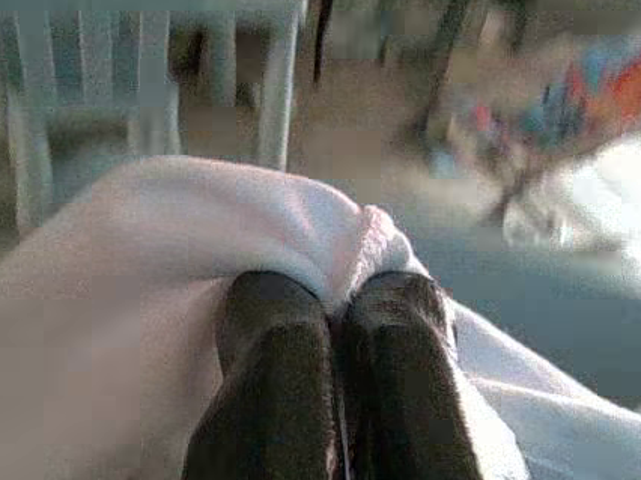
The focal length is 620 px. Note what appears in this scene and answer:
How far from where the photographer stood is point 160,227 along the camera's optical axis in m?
0.096

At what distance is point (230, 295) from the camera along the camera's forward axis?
8.9 centimetres

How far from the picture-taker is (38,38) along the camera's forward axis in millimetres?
887

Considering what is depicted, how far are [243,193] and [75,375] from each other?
0.041 meters

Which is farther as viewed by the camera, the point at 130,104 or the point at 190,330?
the point at 130,104

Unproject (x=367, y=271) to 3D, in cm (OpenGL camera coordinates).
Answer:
(0.7, -0.5, -9.1)

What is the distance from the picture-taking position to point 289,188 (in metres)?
0.098

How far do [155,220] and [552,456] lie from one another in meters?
0.071

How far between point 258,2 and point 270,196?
3.228ft

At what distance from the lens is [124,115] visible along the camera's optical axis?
1.030 m

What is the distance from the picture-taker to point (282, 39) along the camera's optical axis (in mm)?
1062

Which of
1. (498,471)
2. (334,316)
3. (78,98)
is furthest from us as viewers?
(78,98)

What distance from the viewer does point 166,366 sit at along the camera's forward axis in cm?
9.6

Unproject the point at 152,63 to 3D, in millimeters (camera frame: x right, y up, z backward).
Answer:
(-271, 282, -987)

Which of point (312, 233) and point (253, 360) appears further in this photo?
point (312, 233)

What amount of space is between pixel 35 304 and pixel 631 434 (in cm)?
9.9

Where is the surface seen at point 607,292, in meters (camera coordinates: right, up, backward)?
(0.155, -0.029, -0.337)

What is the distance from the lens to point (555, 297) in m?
0.346

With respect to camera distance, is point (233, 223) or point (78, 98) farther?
point (78, 98)

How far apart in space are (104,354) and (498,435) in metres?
0.064

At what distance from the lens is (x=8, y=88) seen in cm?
95.0

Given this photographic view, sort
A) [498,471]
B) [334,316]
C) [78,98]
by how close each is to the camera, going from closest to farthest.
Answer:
[498,471], [334,316], [78,98]
